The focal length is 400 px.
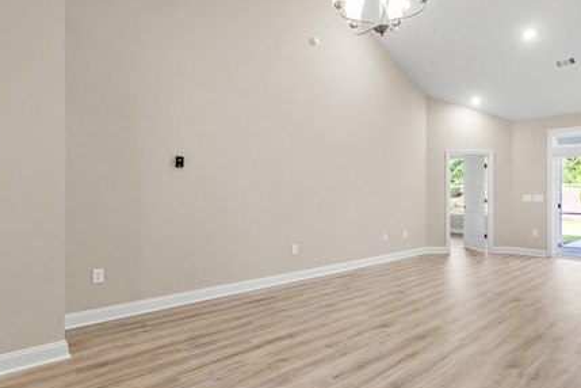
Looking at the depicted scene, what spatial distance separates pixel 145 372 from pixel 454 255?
5940 mm

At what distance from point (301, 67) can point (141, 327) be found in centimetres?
362

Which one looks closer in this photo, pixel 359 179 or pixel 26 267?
pixel 26 267

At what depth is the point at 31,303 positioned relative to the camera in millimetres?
3097

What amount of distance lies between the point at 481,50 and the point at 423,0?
3.37m

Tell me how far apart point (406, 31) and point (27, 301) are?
5.61 m

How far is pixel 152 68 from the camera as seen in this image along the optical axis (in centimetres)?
428

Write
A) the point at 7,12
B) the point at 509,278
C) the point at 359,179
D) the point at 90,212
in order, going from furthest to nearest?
the point at 359,179, the point at 509,278, the point at 90,212, the point at 7,12

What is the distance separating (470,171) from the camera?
8.23m

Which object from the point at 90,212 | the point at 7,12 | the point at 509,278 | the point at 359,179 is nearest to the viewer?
the point at 7,12

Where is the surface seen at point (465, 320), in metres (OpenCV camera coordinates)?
(1.64, 1.19, 3.57)

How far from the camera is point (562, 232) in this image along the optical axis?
7.08 meters

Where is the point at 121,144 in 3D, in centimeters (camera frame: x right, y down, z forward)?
(-157, -47, 410)

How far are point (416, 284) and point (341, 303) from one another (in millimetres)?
1312

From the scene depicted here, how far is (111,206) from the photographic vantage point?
4060 millimetres

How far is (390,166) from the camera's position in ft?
22.2

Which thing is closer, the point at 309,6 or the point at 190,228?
the point at 190,228

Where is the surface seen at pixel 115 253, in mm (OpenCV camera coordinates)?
(-1613, 560, 4085)

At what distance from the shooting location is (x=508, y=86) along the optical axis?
637 cm

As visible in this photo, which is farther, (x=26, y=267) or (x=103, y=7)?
(x=103, y=7)

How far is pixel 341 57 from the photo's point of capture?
5968 mm

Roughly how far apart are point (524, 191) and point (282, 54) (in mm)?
5328

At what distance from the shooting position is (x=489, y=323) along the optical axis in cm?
347
